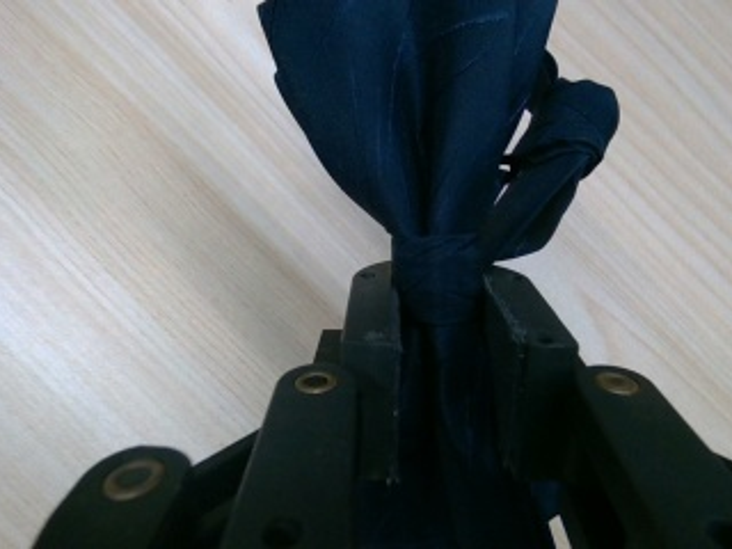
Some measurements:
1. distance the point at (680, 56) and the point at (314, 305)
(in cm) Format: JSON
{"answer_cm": 19}
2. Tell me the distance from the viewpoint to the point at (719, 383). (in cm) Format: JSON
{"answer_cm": 19}
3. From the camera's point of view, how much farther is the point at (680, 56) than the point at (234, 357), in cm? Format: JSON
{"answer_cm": 4}
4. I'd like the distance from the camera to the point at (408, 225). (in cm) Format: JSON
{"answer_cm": 9}
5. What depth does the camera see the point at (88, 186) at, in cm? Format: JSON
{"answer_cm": 17}
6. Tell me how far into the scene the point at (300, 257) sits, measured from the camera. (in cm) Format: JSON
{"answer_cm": 18}
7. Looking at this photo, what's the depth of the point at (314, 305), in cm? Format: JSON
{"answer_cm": 17}
